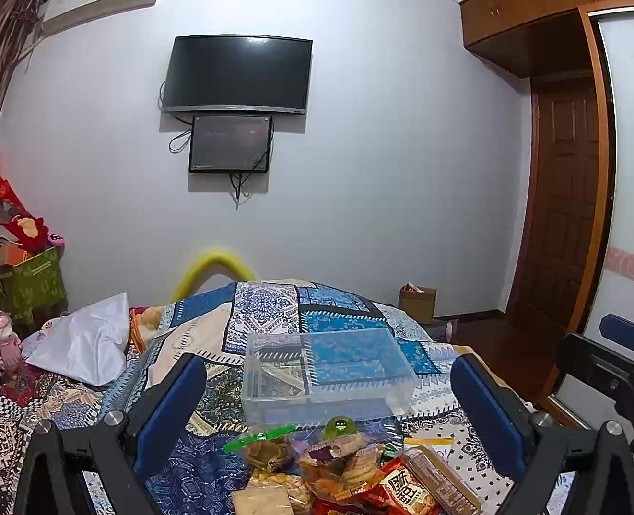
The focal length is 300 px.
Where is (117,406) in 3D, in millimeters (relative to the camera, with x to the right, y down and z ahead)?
(-356, 256, 382)

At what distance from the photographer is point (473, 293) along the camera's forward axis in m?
1.992

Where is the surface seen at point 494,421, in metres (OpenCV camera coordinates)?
(0.055, 0.051, 0.069)

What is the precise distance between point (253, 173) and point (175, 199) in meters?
0.424

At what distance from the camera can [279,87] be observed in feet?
4.169

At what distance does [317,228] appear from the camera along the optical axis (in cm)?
158.1

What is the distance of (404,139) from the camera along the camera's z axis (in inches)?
61.39

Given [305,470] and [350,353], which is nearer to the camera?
[305,470]

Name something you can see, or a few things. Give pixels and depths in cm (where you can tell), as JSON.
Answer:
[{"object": "white pillow", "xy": [84, 345], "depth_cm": 66.3}, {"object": "television", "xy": [237, 75], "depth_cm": 120.4}, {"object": "clear plastic box", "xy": [328, 374]}, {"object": "patterned bedspread", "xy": [213, 485], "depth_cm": 26.7}]

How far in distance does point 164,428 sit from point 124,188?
1.589 m

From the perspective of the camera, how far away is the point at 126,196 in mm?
1286

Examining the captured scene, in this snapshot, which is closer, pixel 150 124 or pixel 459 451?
pixel 459 451

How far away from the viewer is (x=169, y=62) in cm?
109.3

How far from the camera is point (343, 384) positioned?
0.478 meters

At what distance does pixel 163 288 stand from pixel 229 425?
129.1 centimetres

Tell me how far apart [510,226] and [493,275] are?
0.408 m

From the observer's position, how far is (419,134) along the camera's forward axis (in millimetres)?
1571

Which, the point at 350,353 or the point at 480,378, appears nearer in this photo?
the point at 480,378
